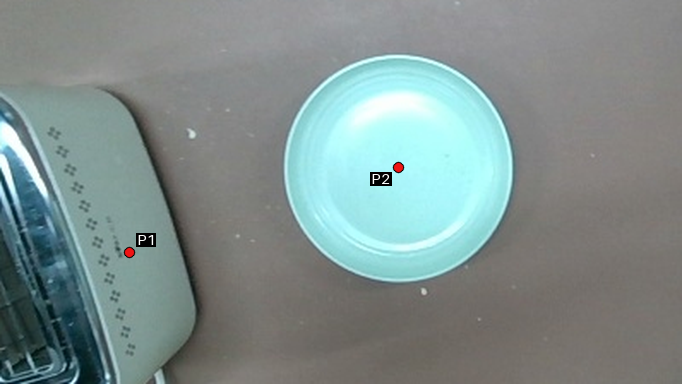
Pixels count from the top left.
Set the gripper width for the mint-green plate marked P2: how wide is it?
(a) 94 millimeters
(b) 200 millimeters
b
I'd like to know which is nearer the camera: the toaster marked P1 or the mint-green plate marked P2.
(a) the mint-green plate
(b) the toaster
b
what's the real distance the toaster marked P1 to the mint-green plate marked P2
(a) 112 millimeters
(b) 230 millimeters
b
